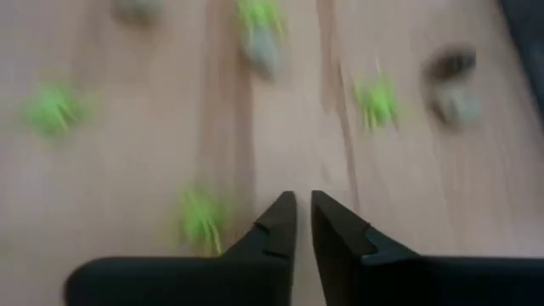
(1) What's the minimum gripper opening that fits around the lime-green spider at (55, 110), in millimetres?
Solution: Approx. 20 millimetres.
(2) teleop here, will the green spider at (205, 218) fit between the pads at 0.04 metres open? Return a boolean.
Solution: True
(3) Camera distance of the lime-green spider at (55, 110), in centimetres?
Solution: Approx. 11.1 centimetres.
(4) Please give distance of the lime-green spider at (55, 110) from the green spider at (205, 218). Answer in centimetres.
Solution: Approx. 7.5 centimetres.
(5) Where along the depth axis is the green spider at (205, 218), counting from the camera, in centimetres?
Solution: Approx. 11.2 centimetres.
